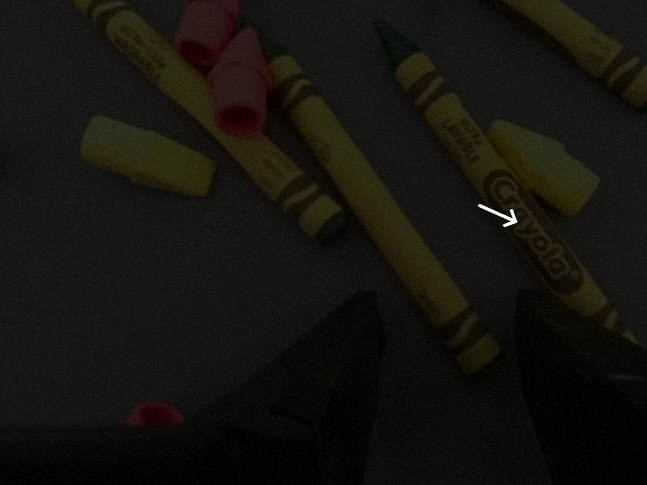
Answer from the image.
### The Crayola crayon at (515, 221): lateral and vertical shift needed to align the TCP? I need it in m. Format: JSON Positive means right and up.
{"right_m": 0.014, "up_m": 0.020}

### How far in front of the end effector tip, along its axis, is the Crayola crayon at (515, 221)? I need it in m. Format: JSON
{"result_m": 0.008}

